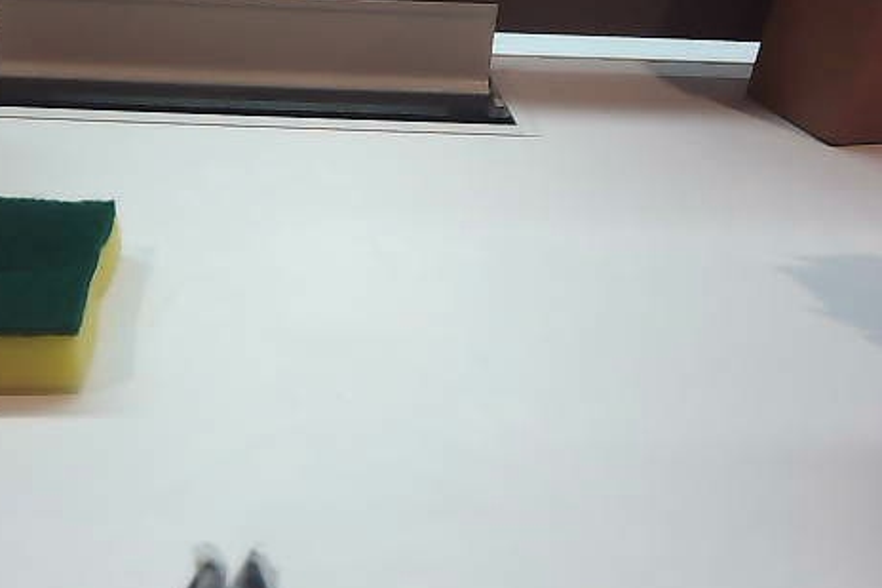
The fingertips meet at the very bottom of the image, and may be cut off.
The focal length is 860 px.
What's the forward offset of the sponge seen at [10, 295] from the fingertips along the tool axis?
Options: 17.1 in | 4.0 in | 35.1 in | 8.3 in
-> 8.3 in
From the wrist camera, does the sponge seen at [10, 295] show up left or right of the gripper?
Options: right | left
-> left
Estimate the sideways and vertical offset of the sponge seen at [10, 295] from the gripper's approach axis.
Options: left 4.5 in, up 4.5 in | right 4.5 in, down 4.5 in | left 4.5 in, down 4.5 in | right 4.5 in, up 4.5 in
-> left 4.5 in, down 4.5 in
